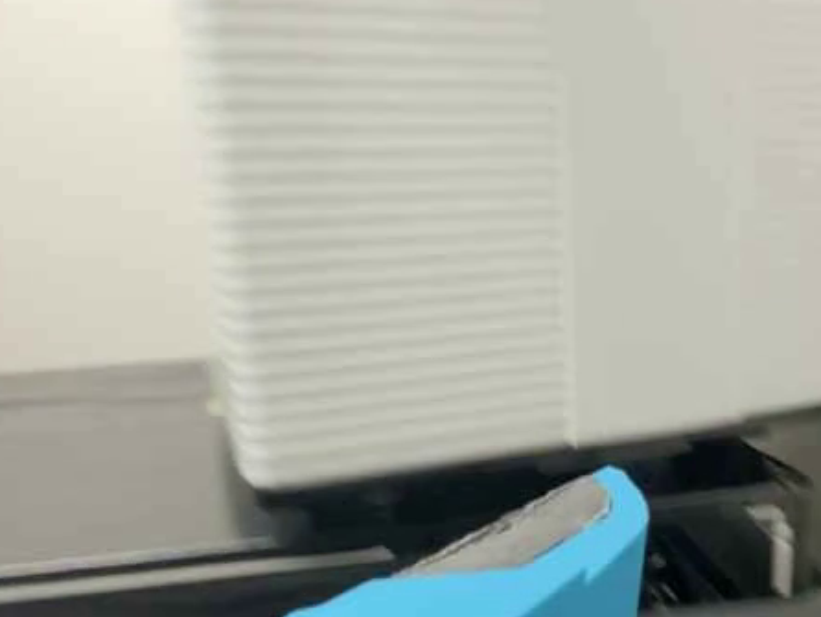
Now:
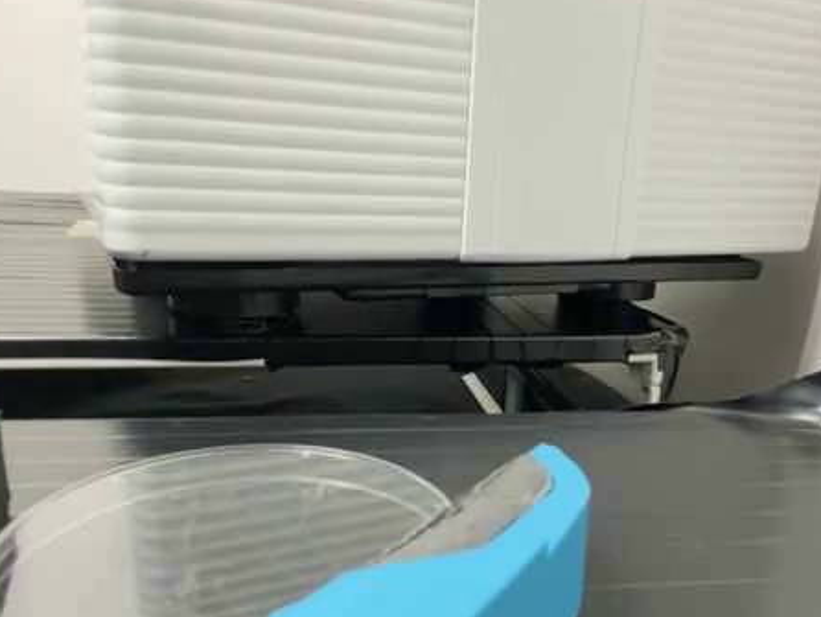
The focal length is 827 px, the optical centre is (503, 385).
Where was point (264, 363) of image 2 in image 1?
[391, 553]
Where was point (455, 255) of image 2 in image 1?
[566, 442]
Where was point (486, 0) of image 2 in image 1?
[574, 209]
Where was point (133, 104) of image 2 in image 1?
[264, 354]
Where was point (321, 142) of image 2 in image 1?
[431, 359]
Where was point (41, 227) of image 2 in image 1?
[183, 409]
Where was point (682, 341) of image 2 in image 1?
[805, 493]
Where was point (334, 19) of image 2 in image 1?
[435, 250]
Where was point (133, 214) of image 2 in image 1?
[268, 449]
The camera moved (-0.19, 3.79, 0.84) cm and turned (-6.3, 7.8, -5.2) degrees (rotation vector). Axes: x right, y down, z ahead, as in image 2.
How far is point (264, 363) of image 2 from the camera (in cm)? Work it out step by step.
Match in image 1: (391, 553)
Lens distortion: small
Without the rotation = (391, 553) rotated by (6.3, -7.8, 5.2) degrees = (265, 447)
Disparity in y = 447 - 363 = 84 px
Pixels from centre = 447 - 385 = 62 px
Depth = (focal length * move down - pixels from centre * move ahead) / disparity = (827 * 3.79 - 62 * 0.84) / 84 = (3134.33 - 52.08) / 84 = 3082.25 / 84 = 36.7 cm
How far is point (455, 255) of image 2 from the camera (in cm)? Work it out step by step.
Match in image 1: (566, 442)
Lens distortion: small
Without the rotation = (566, 442) rotated by (6.3, -7.8, 5.2) degrees = (452, 351)
Disparity in y = 351 - 255 = 96 px
Pixels from centre = 351 - 385 = -34 px
Depth = (focal length * move down - pixels from centre * move ahead) / disparity = (827 * 3.79 - (-34) * 0.84) / 96 = (3134.33 - (-28.56)) / 96 = 3162.89 / 96 = 32.9 cm
